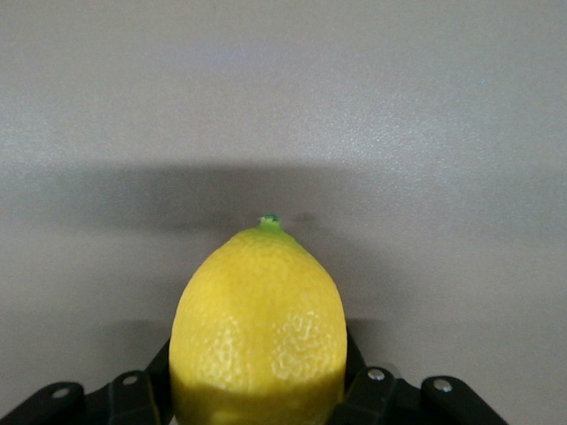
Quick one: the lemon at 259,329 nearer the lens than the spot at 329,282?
Yes
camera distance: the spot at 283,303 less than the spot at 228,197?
Yes
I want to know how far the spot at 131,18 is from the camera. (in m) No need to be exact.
0.15
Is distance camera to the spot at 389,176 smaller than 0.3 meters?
Yes
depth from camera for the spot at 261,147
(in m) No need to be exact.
0.16
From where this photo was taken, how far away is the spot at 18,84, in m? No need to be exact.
0.16
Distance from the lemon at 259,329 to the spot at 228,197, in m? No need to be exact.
0.07
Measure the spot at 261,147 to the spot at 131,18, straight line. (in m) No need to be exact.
0.08
